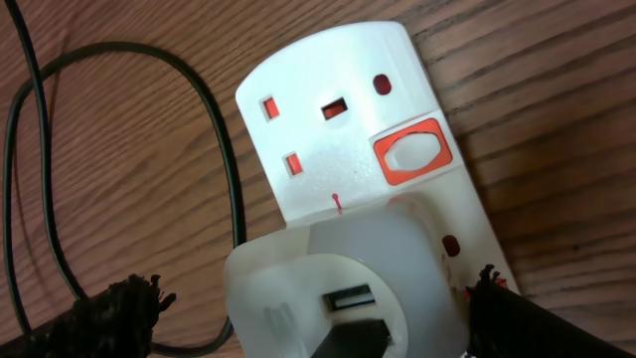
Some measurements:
Comparing how far the black plug and the orange-framed rocker switch are from the camera, the farther is the orange-framed rocker switch.
Side to side, the width of the orange-framed rocker switch is about 2.1 cm.
Measured in 3D, the distance from the socket at (328, 149) to the orange-framed rocker switch at (411, 152) is 2.7 cm.
Comparing the white adapter and the socket, the more distant object is the socket.
